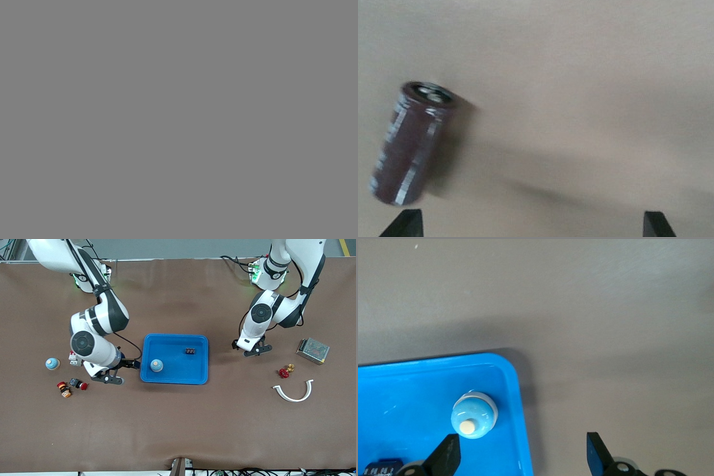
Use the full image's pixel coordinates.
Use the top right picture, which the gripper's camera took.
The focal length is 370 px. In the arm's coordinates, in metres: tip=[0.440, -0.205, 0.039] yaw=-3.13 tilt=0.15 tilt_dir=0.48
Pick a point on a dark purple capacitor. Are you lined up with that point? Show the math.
Dark purple capacitor: at (414, 142)
Spot straight below the gripper: (548, 188)
Offset right in the image: about -0.063 m
Offset up in the image: about 0.034 m
Image right, in the arm's axes = (cos(yaw), sin(yaw)) = (cos(-3.13), sin(-3.13)) = (-1.000, -0.012)
Image up, in the arm's axes = (-sin(yaw), cos(yaw)) = (0.012, -1.000)
Move = offset right * image right + offset up * image up = -0.063 * (-1.000, -0.012) + 0.034 * (0.012, -1.000) = (0.063, -0.033) m
Goal = tip + move = (0.440, -0.205) + (0.063, -0.033) = (0.503, -0.238) m
Distance to move = sqrt(0.063^2 + (-0.033)^2) = 0.071 m
Lined up (within 0.02 m)? 0.071 >= 0.02, so no
